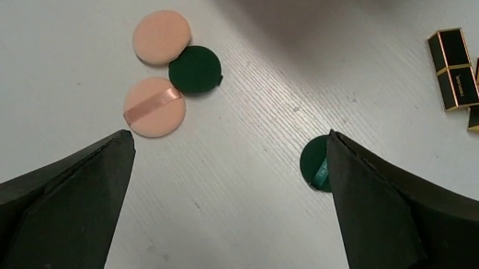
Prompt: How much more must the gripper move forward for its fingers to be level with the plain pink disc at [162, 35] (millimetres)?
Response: approx. 195mm

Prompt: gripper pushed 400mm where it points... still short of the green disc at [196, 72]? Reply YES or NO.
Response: NO

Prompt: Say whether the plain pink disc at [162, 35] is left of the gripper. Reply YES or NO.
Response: YES

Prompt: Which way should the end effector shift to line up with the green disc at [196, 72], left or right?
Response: left

